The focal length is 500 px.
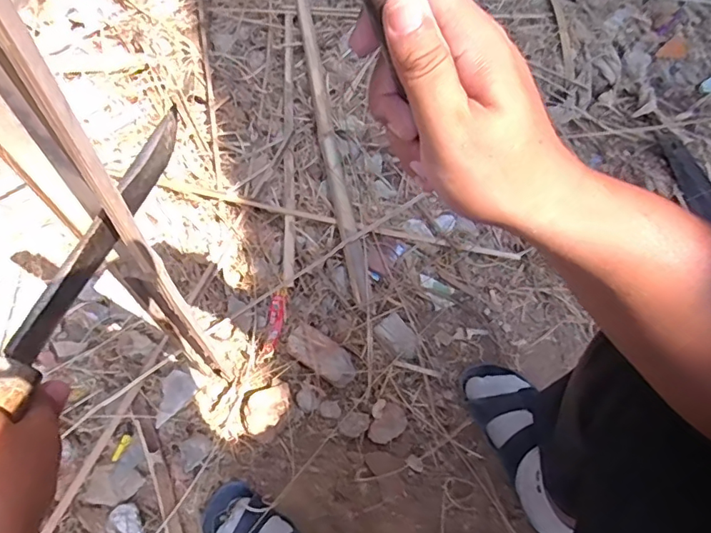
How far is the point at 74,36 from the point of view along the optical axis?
3.506ft

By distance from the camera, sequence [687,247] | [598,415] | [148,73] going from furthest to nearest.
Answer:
[148,73], [598,415], [687,247]

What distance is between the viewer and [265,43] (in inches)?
41.69

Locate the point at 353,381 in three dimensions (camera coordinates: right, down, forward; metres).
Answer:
(-0.004, 0.176, 0.759)

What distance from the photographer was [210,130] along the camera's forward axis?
942mm

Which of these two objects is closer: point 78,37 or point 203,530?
point 203,530

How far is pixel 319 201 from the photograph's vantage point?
89.1 centimetres

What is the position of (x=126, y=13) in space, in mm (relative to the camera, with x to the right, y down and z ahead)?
(-509, -562, 1099)

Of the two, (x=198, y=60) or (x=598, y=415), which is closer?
(x=598, y=415)

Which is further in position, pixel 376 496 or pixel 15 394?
pixel 376 496

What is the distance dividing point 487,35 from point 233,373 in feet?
2.21

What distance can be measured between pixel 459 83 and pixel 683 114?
1130mm

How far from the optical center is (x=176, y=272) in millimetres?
820

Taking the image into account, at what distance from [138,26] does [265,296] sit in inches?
27.72

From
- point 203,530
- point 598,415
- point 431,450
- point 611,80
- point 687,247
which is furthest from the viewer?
point 611,80

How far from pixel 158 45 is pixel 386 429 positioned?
2.918 ft

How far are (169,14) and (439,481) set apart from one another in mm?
1070

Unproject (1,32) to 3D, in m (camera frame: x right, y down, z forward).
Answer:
(-0.132, -0.088, 0.184)

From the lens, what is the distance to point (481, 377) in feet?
2.51

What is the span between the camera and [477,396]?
2.458 ft

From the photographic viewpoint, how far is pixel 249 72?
3.343 feet

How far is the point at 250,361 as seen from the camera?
778 mm

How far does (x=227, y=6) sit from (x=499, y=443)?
1.05m
